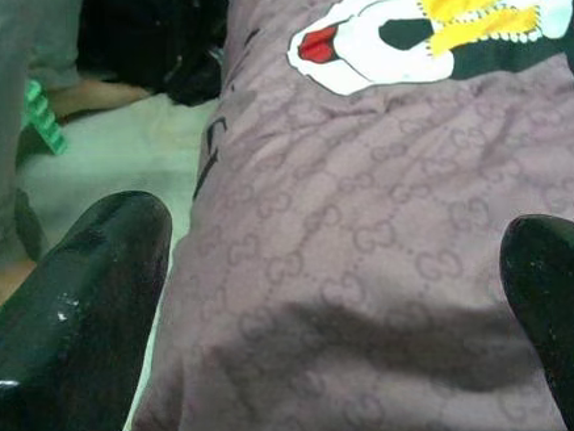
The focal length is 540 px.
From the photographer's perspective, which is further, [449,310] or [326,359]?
[326,359]

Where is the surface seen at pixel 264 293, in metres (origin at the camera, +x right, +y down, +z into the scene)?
(-0.009, 0.030, 0.208)

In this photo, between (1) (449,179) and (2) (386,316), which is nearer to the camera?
(2) (386,316)

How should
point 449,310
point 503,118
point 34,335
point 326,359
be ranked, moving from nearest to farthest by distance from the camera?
point 34,335 < point 449,310 < point 326,359 < point 503,118

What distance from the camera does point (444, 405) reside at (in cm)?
19.5

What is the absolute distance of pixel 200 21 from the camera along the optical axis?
1.031 meters

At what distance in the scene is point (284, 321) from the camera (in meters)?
0.203

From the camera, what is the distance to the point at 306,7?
1.317 feet

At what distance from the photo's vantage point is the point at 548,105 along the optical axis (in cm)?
24.3

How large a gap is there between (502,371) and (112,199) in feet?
0.505

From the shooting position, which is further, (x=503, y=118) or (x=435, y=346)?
(x=503, y=118)

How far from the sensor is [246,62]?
15.19 inches

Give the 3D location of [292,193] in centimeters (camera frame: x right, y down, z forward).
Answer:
(0.2, -1.0, 23.5)

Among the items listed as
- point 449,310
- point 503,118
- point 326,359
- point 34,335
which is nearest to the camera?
point 34,335

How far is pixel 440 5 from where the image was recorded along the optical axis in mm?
374

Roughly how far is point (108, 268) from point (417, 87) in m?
0.238

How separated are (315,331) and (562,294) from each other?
0.421ft

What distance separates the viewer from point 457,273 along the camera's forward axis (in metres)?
0.184

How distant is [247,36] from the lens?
0.457 meters

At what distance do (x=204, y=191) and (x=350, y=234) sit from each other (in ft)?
0.393

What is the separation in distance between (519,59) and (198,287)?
205 millimetres

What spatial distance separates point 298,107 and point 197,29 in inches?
32.24

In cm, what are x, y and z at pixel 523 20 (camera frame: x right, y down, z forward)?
(13.6, -11.2, 29.9)
